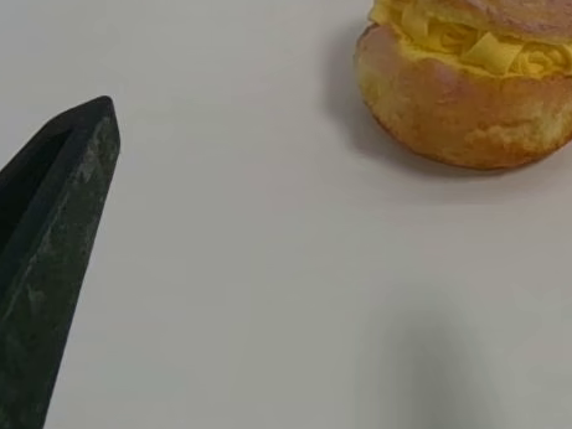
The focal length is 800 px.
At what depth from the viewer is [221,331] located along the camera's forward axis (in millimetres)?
209

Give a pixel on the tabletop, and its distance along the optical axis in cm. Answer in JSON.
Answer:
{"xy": [245, 382], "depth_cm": 19.9}

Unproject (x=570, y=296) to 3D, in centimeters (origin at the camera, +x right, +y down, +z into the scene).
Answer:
(7.3, 2.1, 20.3)

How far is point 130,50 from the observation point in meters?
0.29

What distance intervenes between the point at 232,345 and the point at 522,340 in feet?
0.24

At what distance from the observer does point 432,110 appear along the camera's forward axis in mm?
218

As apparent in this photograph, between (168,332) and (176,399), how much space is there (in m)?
0.02

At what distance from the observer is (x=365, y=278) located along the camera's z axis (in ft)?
0.70

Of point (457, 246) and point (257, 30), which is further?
point (257, 30)

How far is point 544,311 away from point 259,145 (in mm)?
100

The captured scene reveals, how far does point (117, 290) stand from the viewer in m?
0.22

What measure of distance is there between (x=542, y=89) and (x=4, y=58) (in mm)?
193

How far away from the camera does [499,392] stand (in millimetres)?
189

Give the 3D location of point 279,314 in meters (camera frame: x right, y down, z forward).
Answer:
(-0.001, 0.025, 0.210)

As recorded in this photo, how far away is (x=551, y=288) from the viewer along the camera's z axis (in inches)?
8.07

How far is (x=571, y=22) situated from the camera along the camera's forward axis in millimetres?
207

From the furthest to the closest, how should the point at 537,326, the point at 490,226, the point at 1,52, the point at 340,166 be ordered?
the point at 1,52
the point at 340,166
the point at 490,226
the point at 537,326
